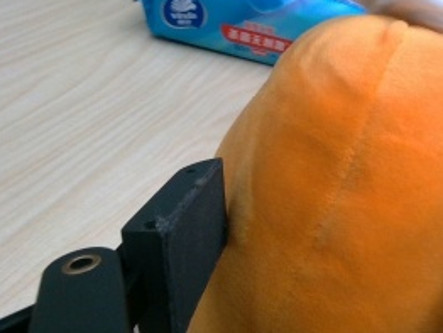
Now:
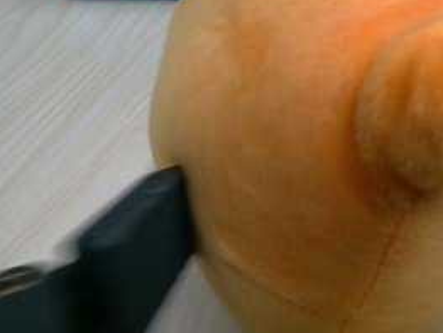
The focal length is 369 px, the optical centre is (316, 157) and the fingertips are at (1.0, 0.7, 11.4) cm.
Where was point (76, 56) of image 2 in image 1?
[142, 94]
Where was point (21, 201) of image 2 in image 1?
[63, 222]
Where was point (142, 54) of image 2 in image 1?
[197, 105]
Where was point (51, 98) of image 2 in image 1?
[112, 129]
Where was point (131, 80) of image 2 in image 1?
[181, 127]
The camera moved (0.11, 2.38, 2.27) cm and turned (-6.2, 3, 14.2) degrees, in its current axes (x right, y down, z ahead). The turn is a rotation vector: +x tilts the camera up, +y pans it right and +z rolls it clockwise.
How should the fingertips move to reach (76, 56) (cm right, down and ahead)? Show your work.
In image 1: (142, 94)
Lens distortion: small
Without the rotation = (142, 94) rotated by (6.2, -3, -14.2) degrees = (99, 100)
Parallax in y = 100 - 56 = 44 px
Pixels from centre = 100 - 157 = -57 px
Depth = (focal length * move down - pixels from centre * move ahead) / parallax = (369 * 2.38 - (-57) * 2.27) / 44 = (878.22 - (-129.39)) / 44 = 1007.61 / 44 = 22.9 cm
Right of the camera ≈ -15.0 cm
Down from the camera ≈ -6.4 cm
Offset = (right, down, depth) - fingertips = (-15.0, -6.4, 22.9) - (1.0, 0.7, 11.4) = (-16.0, -7.1, 11.5) cm
Between the fingers? no
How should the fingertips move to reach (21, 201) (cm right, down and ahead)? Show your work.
In image 1: (63, 222)
Lens distortion: small
Without the rotation = (63, 222) rotated by (6.2, -3, -14.2) degrees = (59, 246)
Parallax in y = 246 - 201 = 45 px
Pixels from centre = 246 - 157 = 89 px
Depth = (focal length * move down - pixels from centre * move ahead) / parallax = (369 * 2.38 - 89 * 2.27) / 45 = (878.22 - 202.03) / 45 = 676.19 / 45 = 15.0 cm
Right of the camera ≈ -12.2 cm
Down from the camera ≈ 1.8 cm
Offset = (right, down, depth) - fingertips = (-12.2, 1.8, 15.0) - (1.0, 0.7, 11.4) = (-13.2, 1.1, 3.6) cm
Between the fingers? no
